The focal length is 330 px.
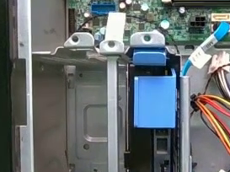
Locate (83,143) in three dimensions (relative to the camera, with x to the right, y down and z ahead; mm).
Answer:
(-30, 56, 331)

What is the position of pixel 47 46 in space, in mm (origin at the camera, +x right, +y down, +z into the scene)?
(-53, -31, 271)

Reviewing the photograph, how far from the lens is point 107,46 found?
0.551 feet

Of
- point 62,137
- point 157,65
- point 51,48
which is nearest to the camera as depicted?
point 157,65

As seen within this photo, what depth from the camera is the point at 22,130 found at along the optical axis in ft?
0.544

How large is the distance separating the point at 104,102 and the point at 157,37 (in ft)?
0.564

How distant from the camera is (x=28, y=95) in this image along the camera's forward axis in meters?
0.165

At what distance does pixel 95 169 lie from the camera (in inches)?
12.98

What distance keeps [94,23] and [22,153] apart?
173 mm

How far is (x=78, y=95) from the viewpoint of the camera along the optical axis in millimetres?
331

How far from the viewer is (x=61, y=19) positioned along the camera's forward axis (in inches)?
11.97

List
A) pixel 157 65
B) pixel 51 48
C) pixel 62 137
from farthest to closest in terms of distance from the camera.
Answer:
1. pixel 62 137
2. pixel 51 48
3. pixel 157 65

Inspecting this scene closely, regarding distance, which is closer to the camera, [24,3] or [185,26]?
[24,3]

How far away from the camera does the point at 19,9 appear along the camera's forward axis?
0.537 feet

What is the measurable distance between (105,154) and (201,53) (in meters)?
0.142

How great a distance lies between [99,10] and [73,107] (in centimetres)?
9.6

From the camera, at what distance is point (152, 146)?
0.173 metres

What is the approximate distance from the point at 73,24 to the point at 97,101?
0.253ft

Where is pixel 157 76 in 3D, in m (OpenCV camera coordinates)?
(0.022, -0.005, 0.170)

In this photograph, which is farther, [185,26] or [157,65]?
[185,26]

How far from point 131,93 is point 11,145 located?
0.205 feet

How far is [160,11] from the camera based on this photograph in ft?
0.998
